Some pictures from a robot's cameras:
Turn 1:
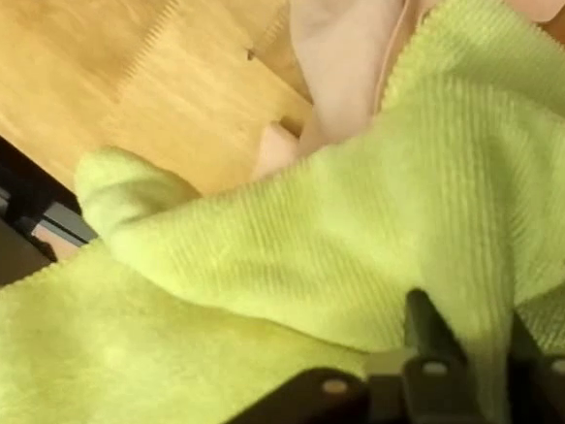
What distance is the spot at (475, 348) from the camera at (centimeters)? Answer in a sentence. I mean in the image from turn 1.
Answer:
Along the camera's viewing axis, the spot at (475, 348) is 14 centimeters out.
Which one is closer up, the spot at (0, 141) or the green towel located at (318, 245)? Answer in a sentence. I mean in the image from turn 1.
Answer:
For the spot at (0, 141) versus the green towel located at (318, 245), closer to the camera is the green towel located at (318, 245).
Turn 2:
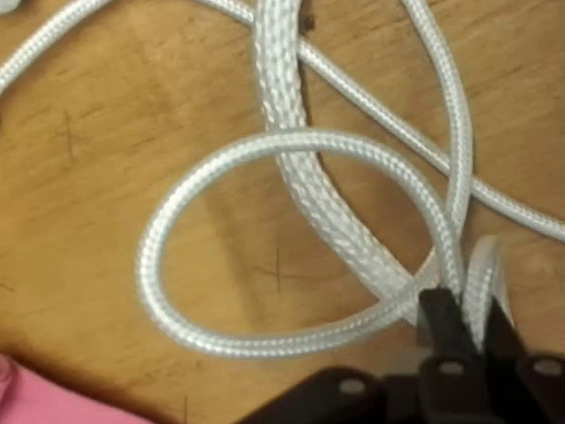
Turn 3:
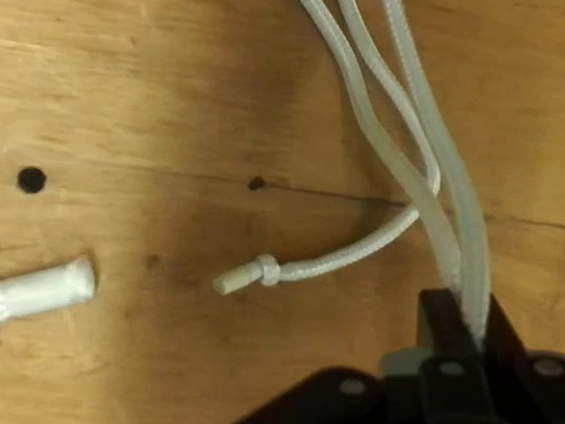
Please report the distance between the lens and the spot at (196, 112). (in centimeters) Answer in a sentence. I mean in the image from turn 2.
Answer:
In camera coordinates, the spot at (196, 112) has a depth of 24 centimeters.
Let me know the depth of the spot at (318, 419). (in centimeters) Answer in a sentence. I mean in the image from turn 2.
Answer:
Along the camera's viewing axis, the spot at (318, 419) is 11 centimeters out.
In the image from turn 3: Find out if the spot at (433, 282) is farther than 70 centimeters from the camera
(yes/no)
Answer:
No
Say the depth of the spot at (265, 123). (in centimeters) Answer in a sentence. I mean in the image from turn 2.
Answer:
The picture puts the spot at (265, 123) at a depth of 23 centimeters.
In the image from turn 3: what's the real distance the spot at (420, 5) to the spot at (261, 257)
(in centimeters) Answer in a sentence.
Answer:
The distance of the spot at (420, 5) from the spot at (261, 257) is about 11 centimeters.
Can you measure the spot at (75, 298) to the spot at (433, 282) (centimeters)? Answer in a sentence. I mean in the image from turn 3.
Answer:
In the real scene, the spot at (75, 298) and the spot at (433, 282) are separated by 13 centimeters, point to point.
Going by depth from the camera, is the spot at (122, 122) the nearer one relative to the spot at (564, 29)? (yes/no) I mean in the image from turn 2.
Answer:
No
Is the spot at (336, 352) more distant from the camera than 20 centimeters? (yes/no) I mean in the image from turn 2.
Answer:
Yes
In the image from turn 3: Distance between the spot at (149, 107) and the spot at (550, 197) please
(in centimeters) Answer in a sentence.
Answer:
The spot at (149, 107) and the spot at (550, 197) sit about 16 centimeters from each other.
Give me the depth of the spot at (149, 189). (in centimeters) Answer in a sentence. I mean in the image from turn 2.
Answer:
From the lens, the spot at (149, 189) is about 25 centimeters away.
